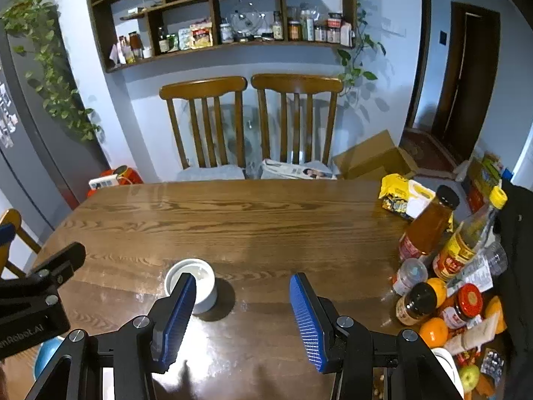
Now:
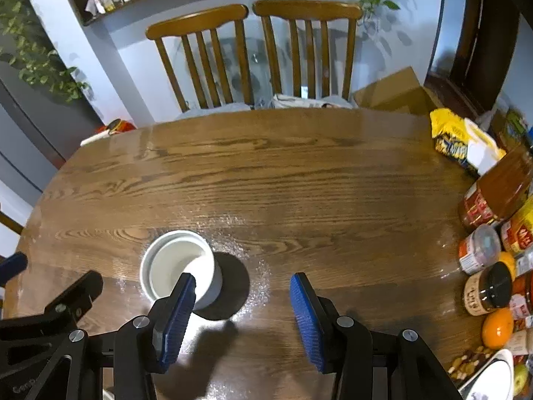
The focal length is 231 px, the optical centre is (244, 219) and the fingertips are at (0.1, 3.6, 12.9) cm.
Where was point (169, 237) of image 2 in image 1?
[185, 263]
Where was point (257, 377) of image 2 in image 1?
[244, 384]
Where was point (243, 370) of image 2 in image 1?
[232, 376]
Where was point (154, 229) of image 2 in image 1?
[169, 260]
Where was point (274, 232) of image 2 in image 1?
[253, 266]
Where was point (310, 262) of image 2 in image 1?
[275, 286]
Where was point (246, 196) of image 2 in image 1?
[236, 242]
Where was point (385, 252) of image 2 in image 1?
[331, 280]
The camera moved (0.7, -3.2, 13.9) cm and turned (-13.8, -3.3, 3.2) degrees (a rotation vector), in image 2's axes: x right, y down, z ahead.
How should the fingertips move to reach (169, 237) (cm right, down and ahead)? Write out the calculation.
Match in image 1: (185, 263)
Lens distortion: small
Without the rotation = (185, 263) rotated by (13.8, 3.3, -3.2) degrees = (201, 209)
Disparity in x = 201 - 169 = 32 px
Pixels from centre = 201 - 244 = -43 px
Depth = (focal length × move right - pixels from centre × move ahead) / disparity = (231 × 0.7 - (-43) × 13.9) / 32 = (161.7 - (-597.7)) / 32 = 759.4 / 32 = 23.7 cm
Right of the camera ≈ -8.0 cm
Down from the camera ≈ 2.0 cm
From the fingertips = (right, down, depth) - fingertips = (-8.0, 2.0, 23.7) - (0.1, 3.6, 12.9) = (-8.1, -1.6, 10.8) cm
Between the fingers? no
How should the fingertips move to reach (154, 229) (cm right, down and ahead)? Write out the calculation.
Match in image 1: (169, 260)
Lens distortion: small
Without the rotation = (169, 260) rotated by (13.8, 3.3, -3.2) degrees = (185, 207)
Disparity in x = 185 - 154 = 31 px
Pixels from centre = 185 - 244 = -59 px
Depth = (focal length × move right - pixels from centre × move ahead) / disparity = (231 × 0.7 - (-59) × 13.9) / 31 = (161.7 - (-820.1)) / 31 = 981.8 / 31 = 31.7 cm
Right of the camera ≈ -13.0 cm
Down from the camera ≈ 1.5 cm
From the fingertips = (right, down, depth) - fingertips = (-13.0, 1.5, 31.7) - (0.1, 3.6, 12.9) = (-13.1, -2.1, 18.8) cm
Between the fingers? no
